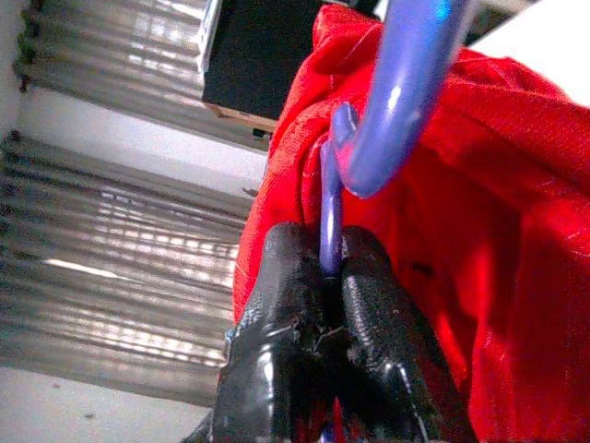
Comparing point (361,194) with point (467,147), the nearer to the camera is point (361,194).
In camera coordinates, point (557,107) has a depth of 9 cm.
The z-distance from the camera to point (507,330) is 13 cm.
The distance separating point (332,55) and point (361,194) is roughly 7 cm.
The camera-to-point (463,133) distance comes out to 10 cm.
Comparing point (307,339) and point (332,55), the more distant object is point (332,55).
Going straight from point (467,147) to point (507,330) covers 7 cm.
